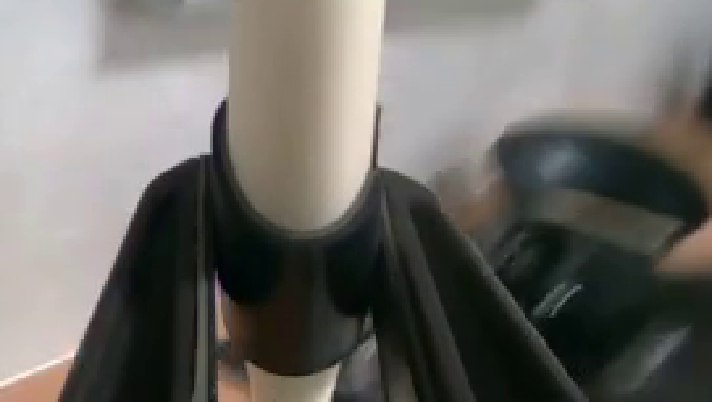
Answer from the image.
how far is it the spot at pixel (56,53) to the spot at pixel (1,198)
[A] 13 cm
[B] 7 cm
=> [A] 13 cm
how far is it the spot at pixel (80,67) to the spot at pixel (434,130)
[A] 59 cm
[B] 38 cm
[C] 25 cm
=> [A] 59 cm
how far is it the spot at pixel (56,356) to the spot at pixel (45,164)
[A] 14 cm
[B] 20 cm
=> [B] 20 cm
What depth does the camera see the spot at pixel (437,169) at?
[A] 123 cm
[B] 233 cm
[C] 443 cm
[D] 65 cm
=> [A] 123 cm
